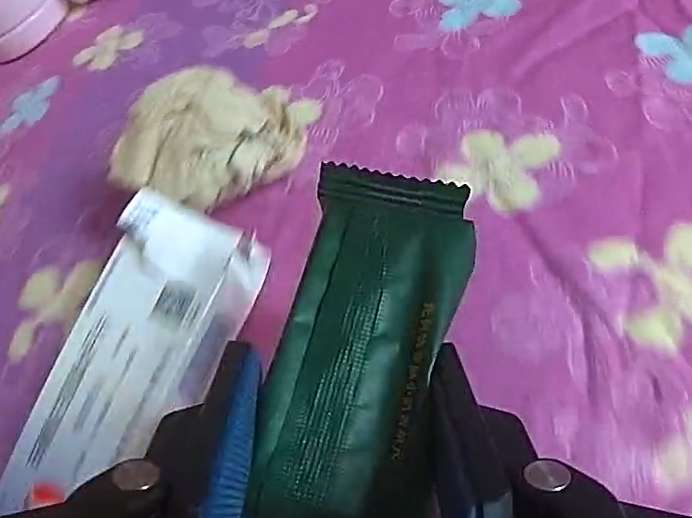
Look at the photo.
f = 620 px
**Is the x-value of the beige crumpled wad larger than that of the dark green foil sachet at pixel (369, 341) in the image?**
No.

**A horizontal line sweeps down the photo from the top edge. Which of the beige crumpled wad or the dark green foil sachet at pixel (369, 341) does it touch first?**
The beige crumpled wad.

**Looking at this photo, which side of the beige crumpled wad holds the dark green foil sachet at pixel (369, 341), left or right?**
Right.

**By the rule that equal-sized things look smaller with distance, which of two equal-sized objects at these positions would seem largest, the beige crumpled wad or the dark green foil sachet at pixel (369, 341)?**
The dark green foil sachet.

**In OpenGL-style texture coordinates with v = 0 at the bottom of the image, which has the smaller v, the dark green foil sachet at pixel (369, 341) or the beige crumpled wad?**
The dark green foil sachet.

**Towing the beige crumpled wad and the dark green foil sachet at pixel (369, 341) away from the lens together, is the beige crumpled wad the trailing one?**
No.

